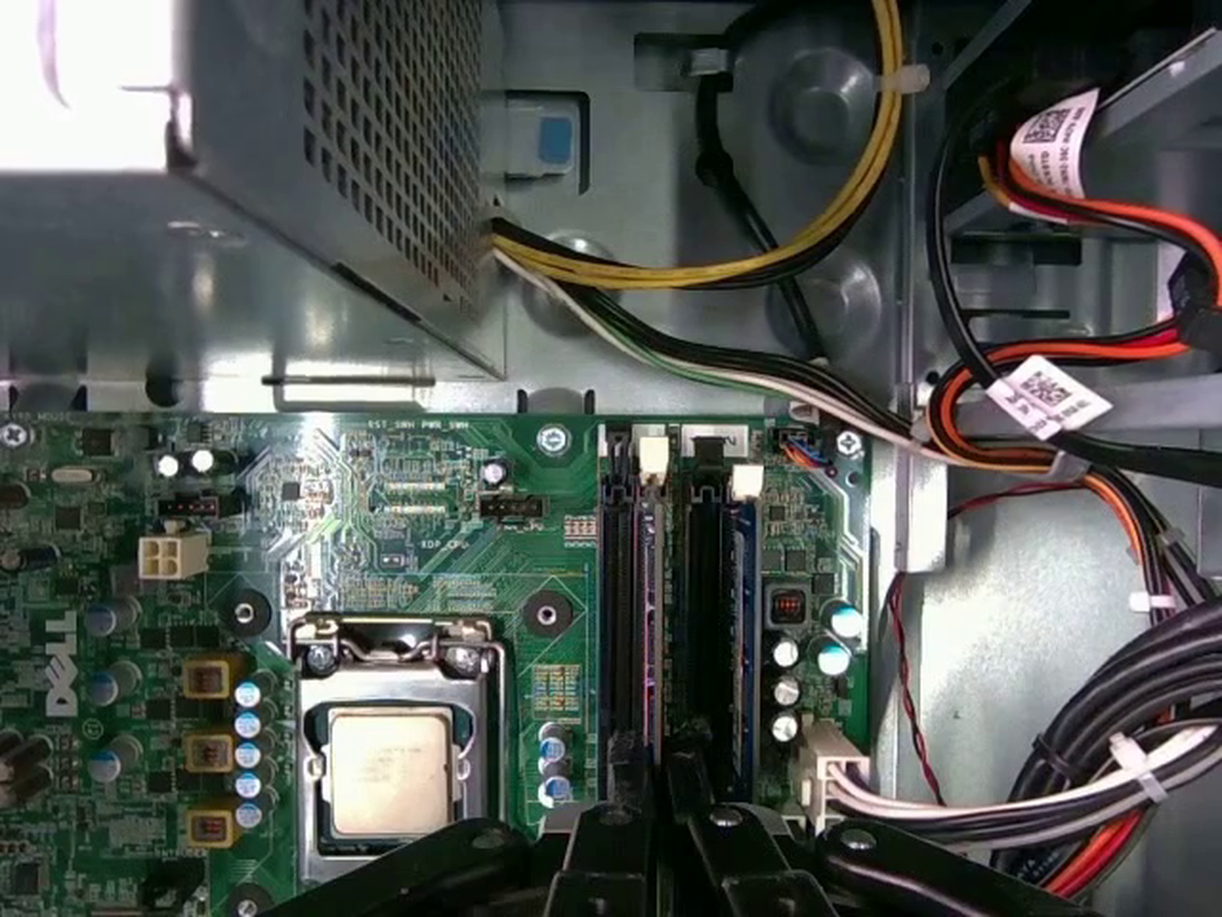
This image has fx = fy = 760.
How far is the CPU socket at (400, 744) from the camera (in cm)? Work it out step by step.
Physical size ~ 4.9 cm
Edges: (298, 749), (502, 741)
Size in the image = sqrt((502 - 298)**2 + (749 - 741)**2) = 204 px
Distance = focal length * physical size / size in the image = 760 * 4.9 / 204 = 18.3 cm
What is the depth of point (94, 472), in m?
0.18
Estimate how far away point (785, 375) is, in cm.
18.3
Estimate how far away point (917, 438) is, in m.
0.17
